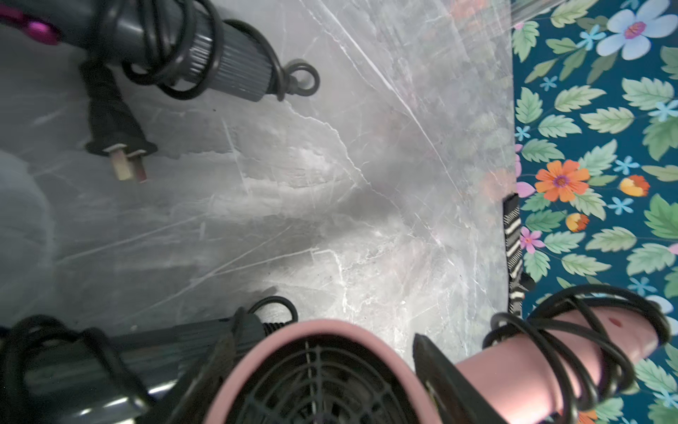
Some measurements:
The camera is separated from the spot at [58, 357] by eight centimetres.
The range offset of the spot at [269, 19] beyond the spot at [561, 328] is five centimetres.
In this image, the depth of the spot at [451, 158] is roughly thirty-six centimetres.
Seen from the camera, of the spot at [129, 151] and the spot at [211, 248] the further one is the spot at [211, 248].
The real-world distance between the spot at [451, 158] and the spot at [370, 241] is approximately twenty-one centimetres.
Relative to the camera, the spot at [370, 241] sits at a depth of twenty-five centimetres.
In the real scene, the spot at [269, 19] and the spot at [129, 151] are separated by fourteen centimetres, point to point.
